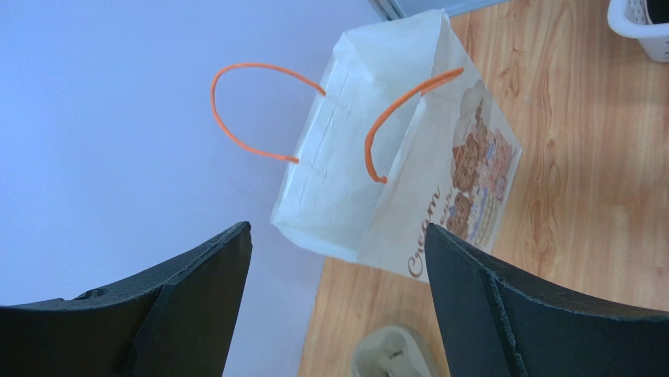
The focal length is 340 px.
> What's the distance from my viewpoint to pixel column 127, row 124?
Roughly 36.2 centimeters
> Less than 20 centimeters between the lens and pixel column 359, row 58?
Nope
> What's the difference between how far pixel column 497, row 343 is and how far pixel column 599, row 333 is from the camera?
Roughly 3.1 centimeters
